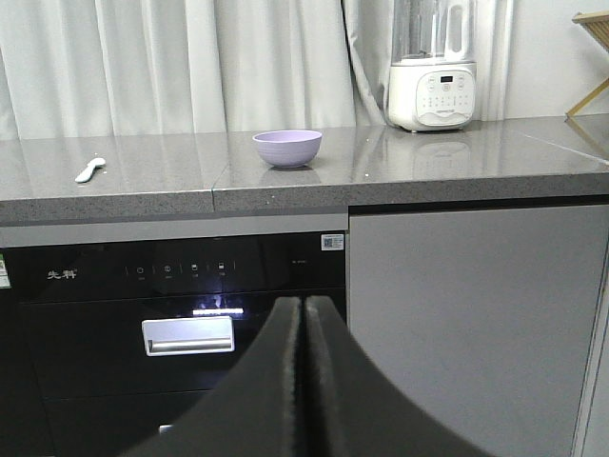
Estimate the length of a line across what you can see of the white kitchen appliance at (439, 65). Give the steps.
Physical size ≈ 20.5 cm
Endpoints: (391, 65), (475, 65)
Size in pixels = 475 - 391 = 84 px
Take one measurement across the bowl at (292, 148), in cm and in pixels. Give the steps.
Physical size ≈ 11.3 cm
Endpoints: (257, 148), (318, 148)
Size in pixels = 318 - 257 = 61 px
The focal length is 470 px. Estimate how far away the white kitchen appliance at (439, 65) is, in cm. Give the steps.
Distance from the camera = focal length · physical size / size in pixels = 470 · 20.5 / 84 = 114.7 cm
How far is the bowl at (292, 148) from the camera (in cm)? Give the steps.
Distance from the camera = focal length · physical size / size in pixels = 470 · 11.3 / 61 = 87.1 cm
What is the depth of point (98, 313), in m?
0.870
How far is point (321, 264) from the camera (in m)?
0.851
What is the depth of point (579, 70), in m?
1.363
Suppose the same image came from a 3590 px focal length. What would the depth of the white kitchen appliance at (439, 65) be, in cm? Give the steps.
Distance from the camera = focal length · physical size / size in pixels = 3590 · 20.5 / 84 = 876.1 cm
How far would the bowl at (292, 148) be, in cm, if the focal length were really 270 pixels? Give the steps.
Distance from the camera = focal length · physical size / size in pixels = 270 · 11.3 / 61 = 50.0 cm
